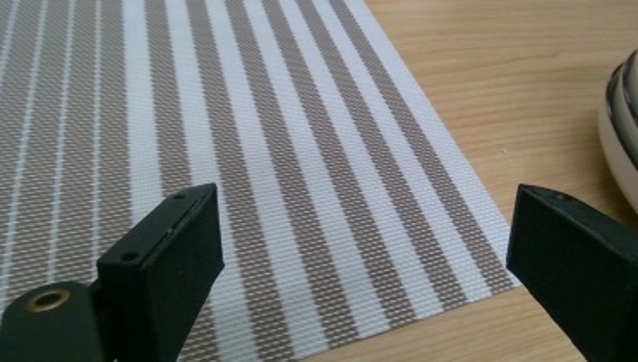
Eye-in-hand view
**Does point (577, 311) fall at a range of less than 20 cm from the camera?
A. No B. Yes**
B. Yes

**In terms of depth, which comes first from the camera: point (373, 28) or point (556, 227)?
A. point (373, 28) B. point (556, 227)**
B. point (556, 227)

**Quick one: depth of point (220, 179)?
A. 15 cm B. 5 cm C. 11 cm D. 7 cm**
A. 15 cm

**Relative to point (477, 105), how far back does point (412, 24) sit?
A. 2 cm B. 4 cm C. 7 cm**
B. 4 cm

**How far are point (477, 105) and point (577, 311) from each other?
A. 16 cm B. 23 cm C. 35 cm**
A. 16 cm

